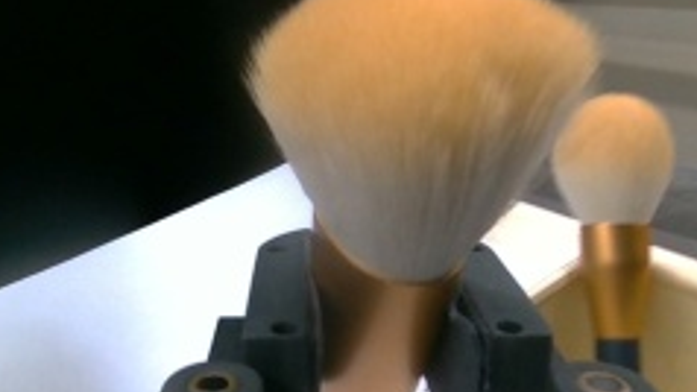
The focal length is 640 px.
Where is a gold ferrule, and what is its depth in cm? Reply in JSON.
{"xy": [613, 244], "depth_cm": 24.4}
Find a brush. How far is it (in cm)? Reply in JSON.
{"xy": [423, 65], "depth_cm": 6.5}
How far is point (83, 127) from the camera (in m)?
1.251
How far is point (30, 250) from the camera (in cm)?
124.6
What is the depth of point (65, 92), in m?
1.212
